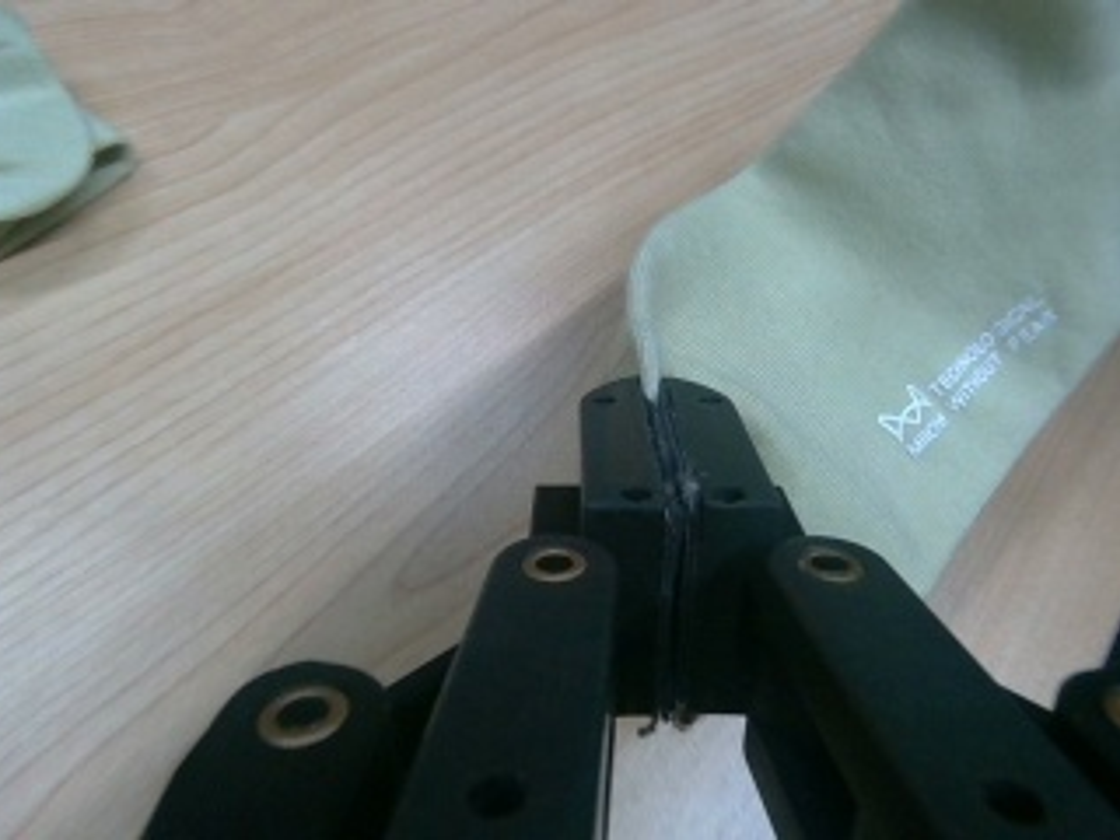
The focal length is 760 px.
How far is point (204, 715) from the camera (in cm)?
13.2
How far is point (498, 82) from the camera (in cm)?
24.3
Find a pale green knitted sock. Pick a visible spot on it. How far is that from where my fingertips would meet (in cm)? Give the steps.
Where the fingertips would meet: at (642, 471), depth ≈ 11.4 cm
Pale green knitted sock: at (901, 285), depth ≈ 15.9 cm
Forward = object depth − fingertip depth = 15.9 − 11.4 = 4.5 cm
Right of the fingertips ≈ 5.8 cm
Down from the fingertips ≈ -3.6 cm
Straight-line distance = √(forward² + right² + down²) = √(4.5² + 5.8² + (-3.6)²) = 8.2 cm
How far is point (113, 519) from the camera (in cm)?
14.6
